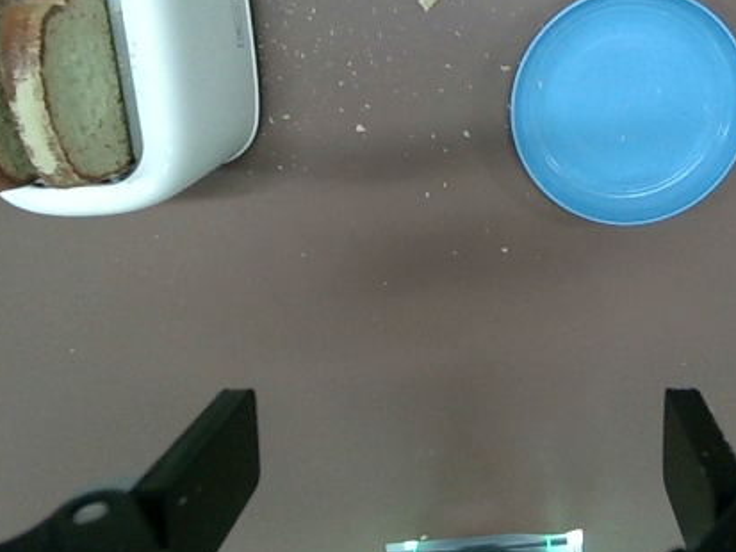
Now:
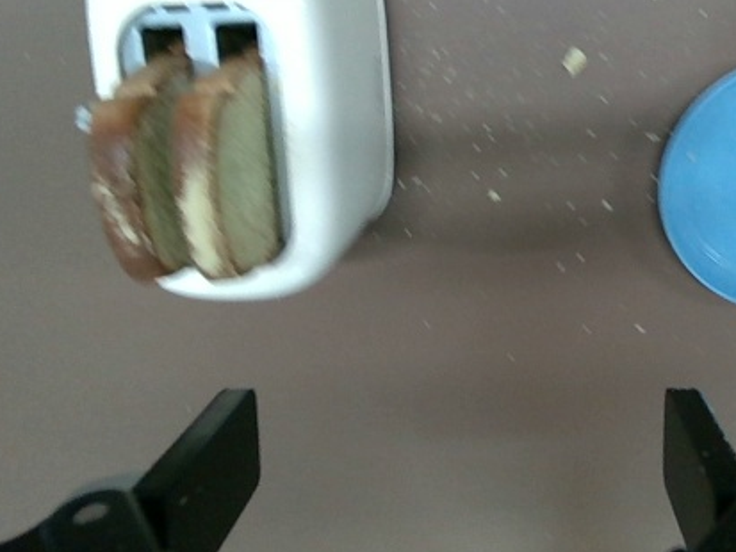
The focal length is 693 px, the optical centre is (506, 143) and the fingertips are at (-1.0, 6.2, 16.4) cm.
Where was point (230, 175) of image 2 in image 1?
[65, 84]
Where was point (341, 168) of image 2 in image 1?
[190, 88]
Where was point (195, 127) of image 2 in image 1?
[23, 34]
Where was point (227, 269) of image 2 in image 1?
[66, 171]
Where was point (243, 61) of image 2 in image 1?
out of view
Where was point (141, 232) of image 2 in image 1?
out of view
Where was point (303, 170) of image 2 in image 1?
[150, 88]
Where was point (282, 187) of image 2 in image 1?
[130, 105]
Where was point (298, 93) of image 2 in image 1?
[139, 15]
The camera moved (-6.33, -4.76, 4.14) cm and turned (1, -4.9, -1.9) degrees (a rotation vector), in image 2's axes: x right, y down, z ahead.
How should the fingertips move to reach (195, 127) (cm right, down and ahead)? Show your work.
Same point in image 1: (23, 34)
Lens distortion: small
Corrected for the turn = (23, 34) rotated by (-1, 4.9, 1.9) degrees = (111, 38)
Parallax in y = 38 - 127 = -89 px
Pixels from centre = 38 - 143 = -105 px
Depth = (focal length × move down - pixels from centre × move ahead) / parallax = (693 × (-4.76) - (-105) × 4.14) / (-89) = (-3298.68 - (-434.7)) / (-89) = -2863.98 / (-89) = 32.2 cm
Right of the camera = (x - centre x) × depth / focal length = (195 - 506) × 32.2 / 693 = -14.5 cm
Down from the camera = (y - centre y) × depth / focal length = (127 - 143) × 32.2 / 693 = -0.7 cm
From the fingertips = (right, down, depth) - fingertips = (-14.5, -0.7, 32.2) - (-1.0, 6.2, 16.4) = (-13.5, -6.9, 15.8) cm
Between the fingers? no
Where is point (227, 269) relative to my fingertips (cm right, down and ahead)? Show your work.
Same point in image 1: (66, 171)
Lens distortion: small
Corrected for the turn = (66, 171) rotated by (-1, 4.9, 1.9) degrees = (144, 169)
Parallax in y = 169 - 269 = -100 px
Pixels from centre = 169 - 143 = 26 px
Depth = (focal length × move down - pixels from centre × move ahead) / parallax = (693 × (-4.76) - 26 × 4.14) / (-100) = (-3298.68 - 107.64) / (-100) = -3406.32 / (-100) = 34.1 cm
Right of the camera = (x - centre x) × depth / focal length = (227 - 506) × 34.1 / 693 = -13.7 cm
Down from the camera = (y - centre y) × depth / focal length = (269 - 143) × 34.1 / 693 = 6.2 cm
From the fingertips = (right, down, depth) - fingertips = (-13.7, 6.2, 34.1) - (-1.0, 6.2, 16.4) = (-12.7, 0.0, 17.7) cm
Between the fingers? no
